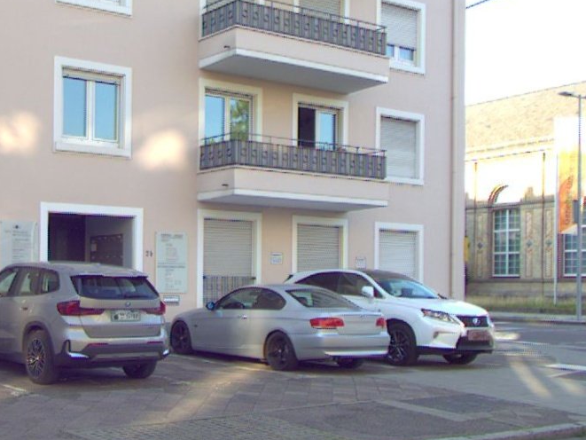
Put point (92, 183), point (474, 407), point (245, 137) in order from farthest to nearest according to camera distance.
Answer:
point (245, 137) → point (92, 183) → point (474, 407)

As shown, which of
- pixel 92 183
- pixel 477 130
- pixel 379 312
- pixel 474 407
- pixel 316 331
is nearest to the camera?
pixel 474 407

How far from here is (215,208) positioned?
18.8m

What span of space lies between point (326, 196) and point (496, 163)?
43.4m

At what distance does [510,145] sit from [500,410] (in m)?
50.8

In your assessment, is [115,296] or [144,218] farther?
[144,218]

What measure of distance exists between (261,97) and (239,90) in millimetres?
578

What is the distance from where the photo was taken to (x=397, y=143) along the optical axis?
22951mm

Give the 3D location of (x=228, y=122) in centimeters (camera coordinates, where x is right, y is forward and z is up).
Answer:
(-162, 2167, 227)

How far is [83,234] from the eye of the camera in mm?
18545

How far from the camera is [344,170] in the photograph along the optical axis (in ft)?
64.8

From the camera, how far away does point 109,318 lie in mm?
11236

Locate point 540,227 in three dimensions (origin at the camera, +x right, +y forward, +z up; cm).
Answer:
(1468, 5881, -59)

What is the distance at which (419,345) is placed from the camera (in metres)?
15.9

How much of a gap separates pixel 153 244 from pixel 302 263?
3.04m

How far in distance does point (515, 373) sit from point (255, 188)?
20.1 feet

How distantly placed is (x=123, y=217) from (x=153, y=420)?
8.82 meters

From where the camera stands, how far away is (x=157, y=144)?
1776 cm

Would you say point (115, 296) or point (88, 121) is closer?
point (115, 296)

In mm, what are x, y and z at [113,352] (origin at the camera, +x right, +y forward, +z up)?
(-2344, 11320, -1682)

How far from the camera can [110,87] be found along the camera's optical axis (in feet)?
56.4

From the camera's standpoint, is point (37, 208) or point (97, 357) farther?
point (37, 208)

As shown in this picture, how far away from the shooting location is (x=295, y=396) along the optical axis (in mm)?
10902
